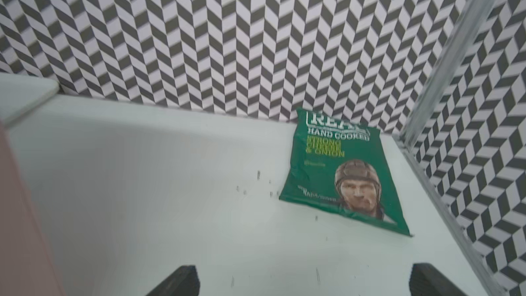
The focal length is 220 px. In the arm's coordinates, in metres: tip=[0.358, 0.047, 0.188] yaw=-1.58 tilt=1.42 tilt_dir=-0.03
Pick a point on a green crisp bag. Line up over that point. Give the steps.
Green crisp bag: at (342, 173)
Going straight down, the gripper lands: below the image
Error right in the image: about 0.109 m
Error up in the image: about 0.222 m
Image right, in the arm's axes = (cos(yaw), sin(yaw)) = (cos(-1.58), sin(-1.58)) = (-0.009, -1.000)
Image up, in the arm's axes = (-sin(yaw), cos(yaw)) = (1.000, -0.009)
Move = error right * image right + error up * image up = 0.109 * (-0.009, -1.000) + 0.222 * (1.000, -0.009) = (0.221, -0.111) m
Goal = tip + move = (0.358, 0.047) + (0.221, -0.111) = (0.579, -0.064) m
Length of the move = sqrt(0.221^2 + (-0.111)^2) = 0.247 m
Lined up before moving (within 0.02 m)? 0.247 >= 0.02, so no
